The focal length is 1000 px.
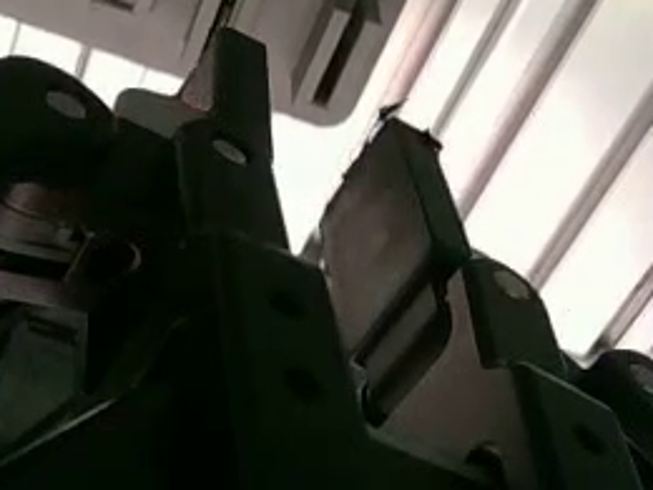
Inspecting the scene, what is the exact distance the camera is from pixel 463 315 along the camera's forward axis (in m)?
0.122

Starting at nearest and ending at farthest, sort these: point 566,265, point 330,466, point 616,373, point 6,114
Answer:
point 330,466 < point 6,114 < point 616,373 < point 566,265

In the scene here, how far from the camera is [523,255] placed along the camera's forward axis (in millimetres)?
370

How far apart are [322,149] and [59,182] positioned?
0.793 feet

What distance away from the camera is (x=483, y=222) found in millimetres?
361

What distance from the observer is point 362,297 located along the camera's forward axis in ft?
0.460

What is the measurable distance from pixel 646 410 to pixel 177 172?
0.062 metres

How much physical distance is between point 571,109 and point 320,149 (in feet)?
0.277

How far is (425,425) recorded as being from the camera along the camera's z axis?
0.390 feet

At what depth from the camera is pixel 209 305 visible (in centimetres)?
9.0

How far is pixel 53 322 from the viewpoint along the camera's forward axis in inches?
4.44

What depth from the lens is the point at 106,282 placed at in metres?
0.111

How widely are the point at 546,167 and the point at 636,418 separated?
0.235 m

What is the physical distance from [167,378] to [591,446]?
4.2 cm

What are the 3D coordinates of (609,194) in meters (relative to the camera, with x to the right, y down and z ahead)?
(0.098, -0.018, 0.355)

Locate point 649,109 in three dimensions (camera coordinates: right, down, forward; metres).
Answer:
(0.106, -0.045, 0.336)

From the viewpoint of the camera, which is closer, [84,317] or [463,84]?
[84,317]

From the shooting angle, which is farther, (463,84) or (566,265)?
(566,265)

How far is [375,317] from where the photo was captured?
13.5 centimetres

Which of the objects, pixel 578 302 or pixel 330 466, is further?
pixel 578 302

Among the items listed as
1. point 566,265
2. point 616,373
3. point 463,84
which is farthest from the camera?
point 566,265

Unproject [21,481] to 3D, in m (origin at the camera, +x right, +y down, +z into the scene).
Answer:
(-0.022, 0.017, 0.072)

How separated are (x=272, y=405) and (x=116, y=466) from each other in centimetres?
1.3
